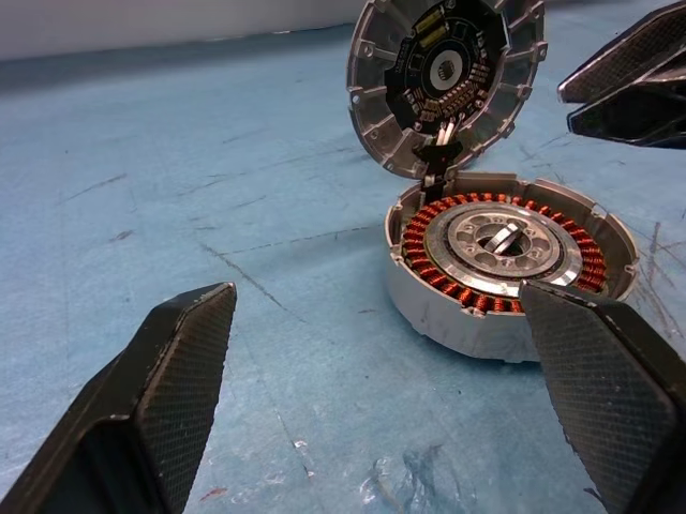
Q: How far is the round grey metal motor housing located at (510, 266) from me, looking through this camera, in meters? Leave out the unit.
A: 0.156
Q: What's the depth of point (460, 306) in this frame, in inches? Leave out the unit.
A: 5.4
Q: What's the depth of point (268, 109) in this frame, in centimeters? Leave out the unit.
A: 34.7
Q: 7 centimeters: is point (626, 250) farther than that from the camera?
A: Yes
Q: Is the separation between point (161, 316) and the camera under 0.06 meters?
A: No
